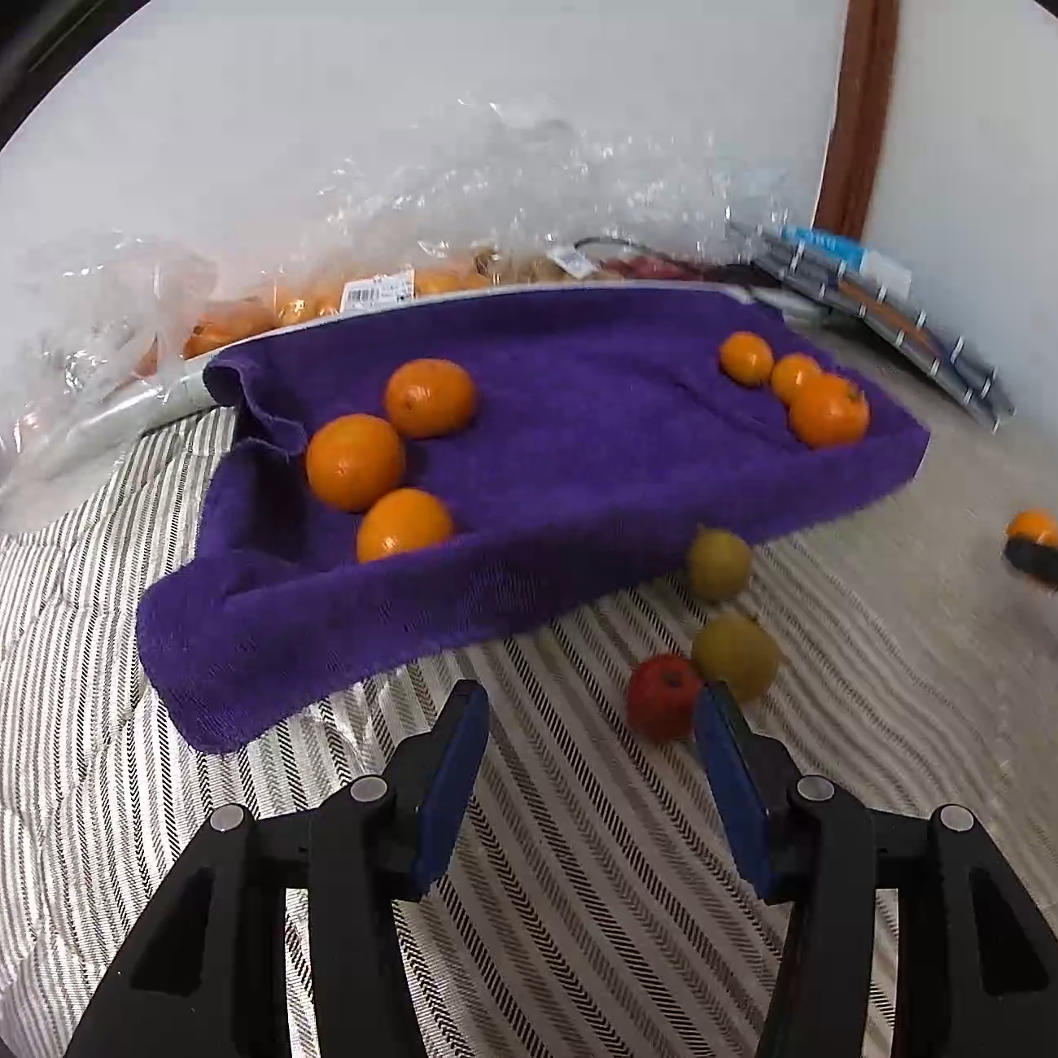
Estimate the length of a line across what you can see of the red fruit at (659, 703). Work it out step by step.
Physical size ≈ 2.6 cm
Opposite edges: (648, 742), (674, 653)
Apparent size = sqrt((674 - 648)^2 + (742 - 653)^2) = 93 px
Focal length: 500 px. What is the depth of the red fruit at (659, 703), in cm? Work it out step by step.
Depth = focal length * physical size / apparent size = 500 * 2.6 / 93 = 14.0 cm
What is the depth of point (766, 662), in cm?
14.0
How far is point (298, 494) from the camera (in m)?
0.170
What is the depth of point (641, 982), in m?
0.091
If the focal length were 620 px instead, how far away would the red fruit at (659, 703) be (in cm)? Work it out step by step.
Depth = focal length * physical size / apparent size = 620 * 2.6 / 93 = 17.3 cm
